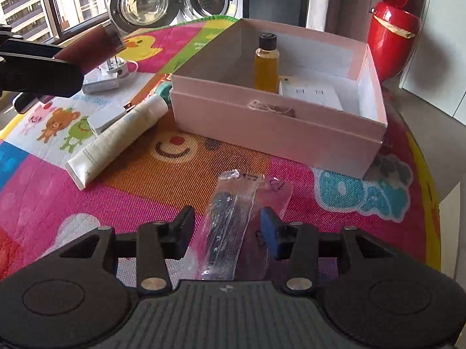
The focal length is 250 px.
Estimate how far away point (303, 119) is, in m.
0.19
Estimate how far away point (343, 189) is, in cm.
20.8
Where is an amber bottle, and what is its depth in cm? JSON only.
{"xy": [267, 64], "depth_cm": 26.9}
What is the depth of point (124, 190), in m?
0.21
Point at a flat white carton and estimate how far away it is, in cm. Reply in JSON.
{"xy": [315, 96], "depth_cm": 25.9}
